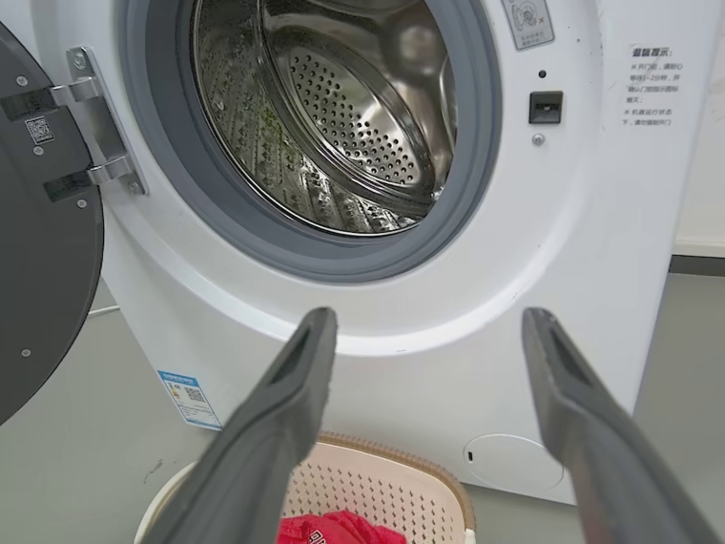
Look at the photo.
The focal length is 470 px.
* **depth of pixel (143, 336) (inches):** 25.7
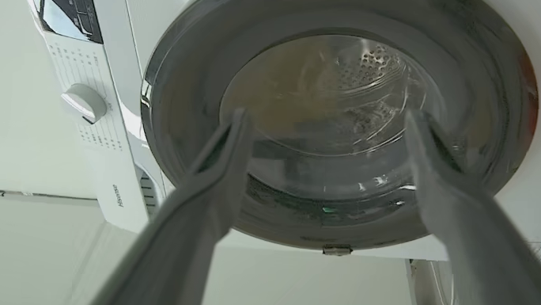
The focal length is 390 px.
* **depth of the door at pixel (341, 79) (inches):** 20.6
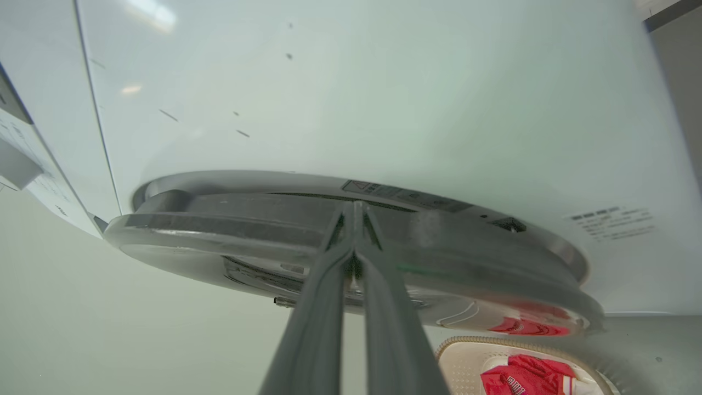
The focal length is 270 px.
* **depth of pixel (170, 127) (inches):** 4.9
